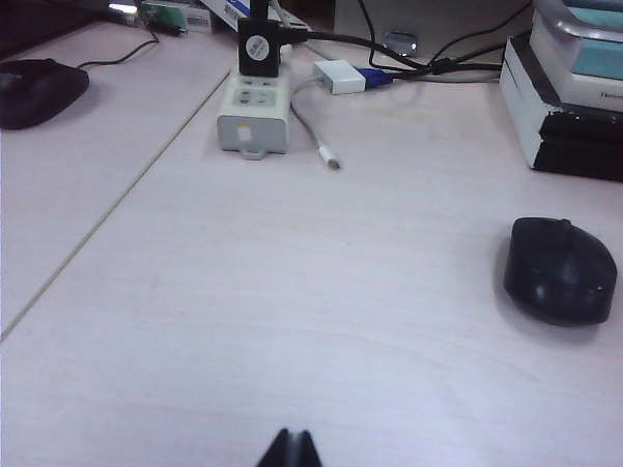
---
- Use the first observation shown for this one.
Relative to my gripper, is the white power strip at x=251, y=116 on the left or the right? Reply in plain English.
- The answer is left.
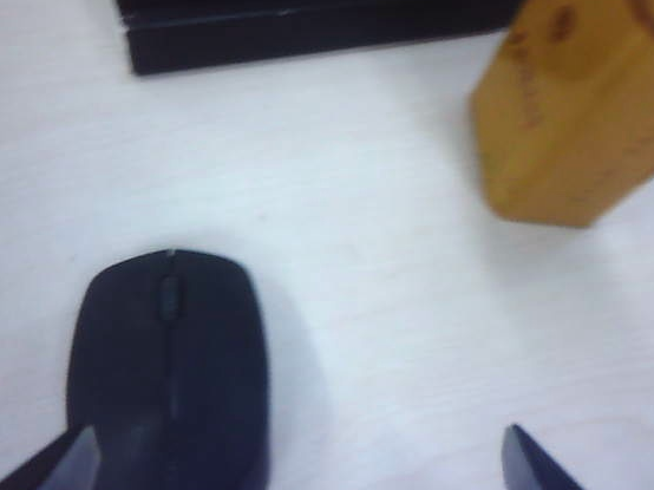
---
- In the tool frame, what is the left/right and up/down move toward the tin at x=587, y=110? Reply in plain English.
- Shift 9.4 centimeters right and 1.9 centimeters up.
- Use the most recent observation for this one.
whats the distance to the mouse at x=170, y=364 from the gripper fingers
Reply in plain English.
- The fingertips are 8.2 centimeters from the mouse at x=170, y=364.
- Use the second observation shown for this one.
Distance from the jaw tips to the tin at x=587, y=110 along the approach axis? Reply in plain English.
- About 12.5 centimeters, forward only.
